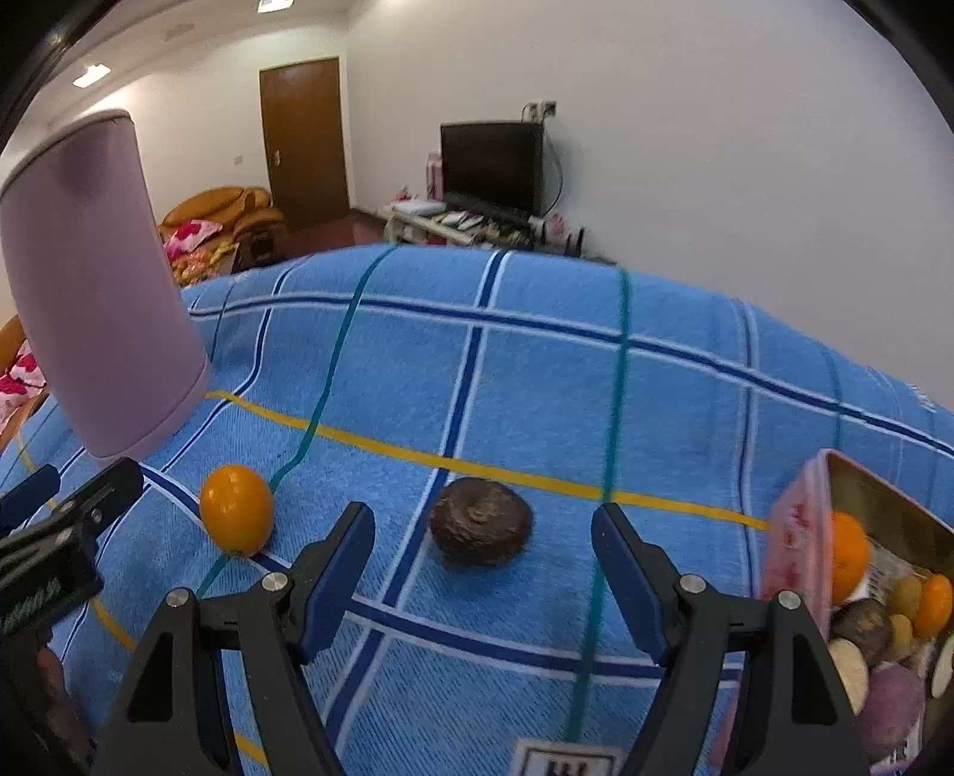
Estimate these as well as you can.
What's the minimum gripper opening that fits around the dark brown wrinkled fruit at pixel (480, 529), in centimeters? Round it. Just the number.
4

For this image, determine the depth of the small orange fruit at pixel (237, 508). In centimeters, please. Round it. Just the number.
12

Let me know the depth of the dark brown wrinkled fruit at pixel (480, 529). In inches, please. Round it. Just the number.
5

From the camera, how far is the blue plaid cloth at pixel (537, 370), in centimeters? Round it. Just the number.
19

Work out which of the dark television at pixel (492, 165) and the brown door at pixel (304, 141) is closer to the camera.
dark television

